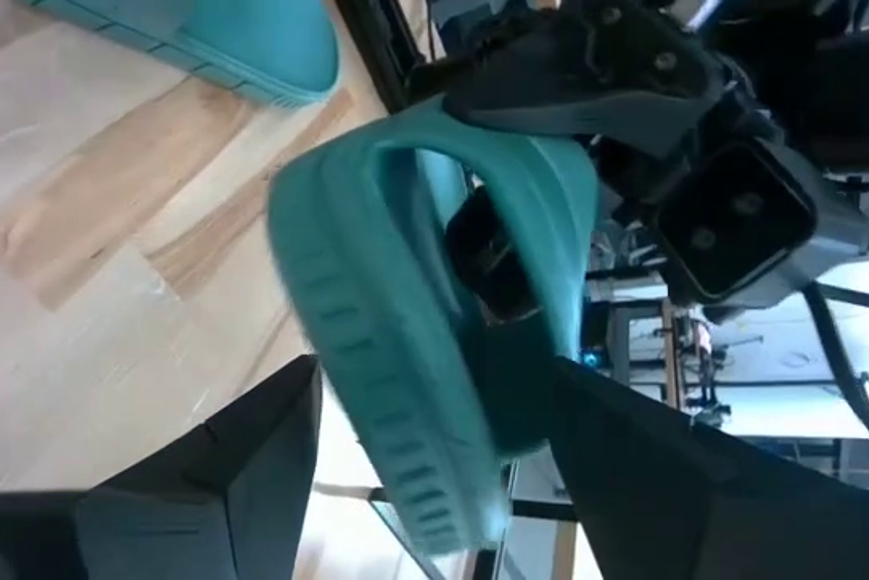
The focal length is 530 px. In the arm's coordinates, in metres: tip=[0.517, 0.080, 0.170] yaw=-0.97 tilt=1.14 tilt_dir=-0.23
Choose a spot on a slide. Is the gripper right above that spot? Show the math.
Slide: pixel (414, 371)
Going straight down, the gripper lands at: (29, 405)
Error right in the image ≈ -0.012 m (measured in the arm's xy plane; from this camera angle, the point appears right of the landing spot)
Error up in the image ≈ 0.000 m
Image right, in the arm's axes = (cos(yaw), sin(yaw)) = (cos(-0.97), sin(-0.97)) = (0.565, -0.825)
Image up, in the arm's axes = (-sin(yaw), cos(yaw)) = (0.825, 0.565)
Move = error right × image right + error up × image up = -0.012 × (0.565, -0.825) + 0.000 × (0.825, 0.565) = (-0.007, 0.010) m
New position = tip + move = (0.517, 0.080) + (-0.007, 0.010) = (0.510, 0.090) m
Length of the move = √((-0.007)² + 0.010²) = 0.012 m
Lined up (within 0.02 m)? 0.012 < 0.02, so yes
